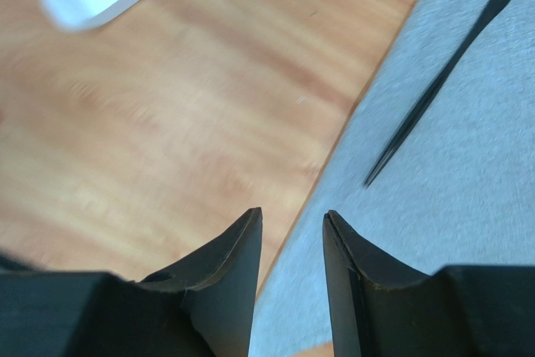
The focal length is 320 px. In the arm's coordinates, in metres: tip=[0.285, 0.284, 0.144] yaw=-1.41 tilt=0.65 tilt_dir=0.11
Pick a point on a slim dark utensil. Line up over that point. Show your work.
Slim dark utensil: pixel (413, 115)
Where the gripper would land: (287, 162)
Offset right in the picture ≈ 0.107 m
Offset up in the picture ≈ 0.038 m
Picture right, in the arm's axes = (cos(yaw), sin(yaw)) = (cos(-1.41), sin(-1.41)) = (0.160, -0.987)
Picture up, in the arm's axes = (-sin(yaw), cos(yaw)) = (0.987, 0.160)
Move = offset right · picture right + offset up · picture up = 0.107 · (0.160, -0.987) + 0.038 · (0.987, 0.160) = (0.055, -0.100) m
Target = tip + move = (0.285, 0.284) + (0.055, -0.100) = (0.340, 0.184) m
Length of the move = √(0.055² + (-0.100)²) = 0.114 m
Lined up before the move (within 0.02 m)? 0.114 ≥ 0.02, so no
